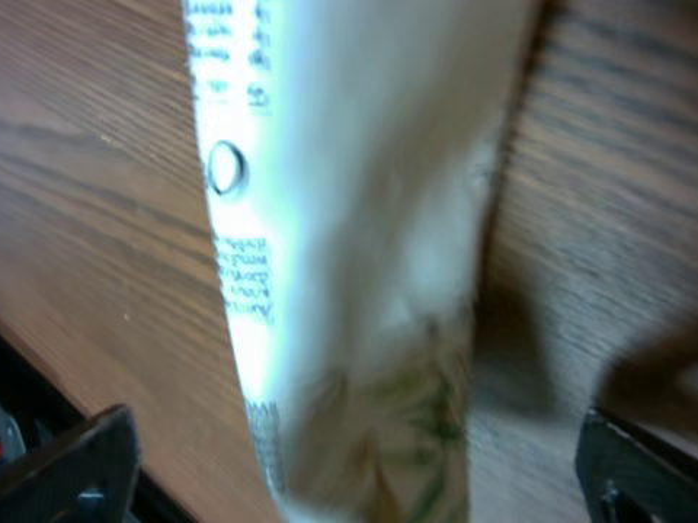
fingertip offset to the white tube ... Right 0.0 cm / up 6.5 cm / forward 0.2 cm.
